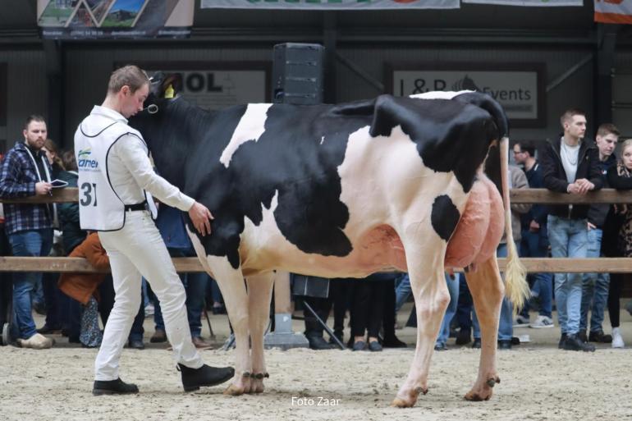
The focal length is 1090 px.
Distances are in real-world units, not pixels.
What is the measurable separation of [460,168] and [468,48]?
13.3 meters

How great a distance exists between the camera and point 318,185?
6977 millimetres

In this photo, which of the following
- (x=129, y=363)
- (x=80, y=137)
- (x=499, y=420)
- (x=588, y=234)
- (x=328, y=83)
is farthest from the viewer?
(x=328, y=83)

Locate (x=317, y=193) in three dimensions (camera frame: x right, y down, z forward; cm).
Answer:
(1, -11, 698)

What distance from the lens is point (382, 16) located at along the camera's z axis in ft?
61.9

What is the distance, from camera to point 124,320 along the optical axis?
7258mm

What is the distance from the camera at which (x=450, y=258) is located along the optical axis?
6.90 metres

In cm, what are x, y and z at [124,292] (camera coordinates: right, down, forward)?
(-128, 55, 730)

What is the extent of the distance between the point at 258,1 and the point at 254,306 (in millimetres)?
8837

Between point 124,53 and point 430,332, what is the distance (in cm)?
1417

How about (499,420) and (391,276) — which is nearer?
(499,420)

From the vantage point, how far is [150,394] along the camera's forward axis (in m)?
7.32

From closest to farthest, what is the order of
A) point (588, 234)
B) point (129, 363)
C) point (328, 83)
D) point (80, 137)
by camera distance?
point (80, 137) → point (129, 363) → point (588, 234) → point (328, 83)

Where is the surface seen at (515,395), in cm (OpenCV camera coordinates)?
(134, 124, 731)

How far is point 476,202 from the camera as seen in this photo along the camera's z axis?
6738 mm

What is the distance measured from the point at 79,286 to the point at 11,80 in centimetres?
1066

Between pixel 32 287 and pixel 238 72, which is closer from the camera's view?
pixel 32 287

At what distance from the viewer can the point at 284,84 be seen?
34.7 feet

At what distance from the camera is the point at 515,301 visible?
23.4 feet

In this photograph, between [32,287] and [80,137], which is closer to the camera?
[80,137]

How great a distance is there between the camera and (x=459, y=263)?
689 cm

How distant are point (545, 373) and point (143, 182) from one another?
360cm

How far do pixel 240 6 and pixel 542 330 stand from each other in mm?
6338
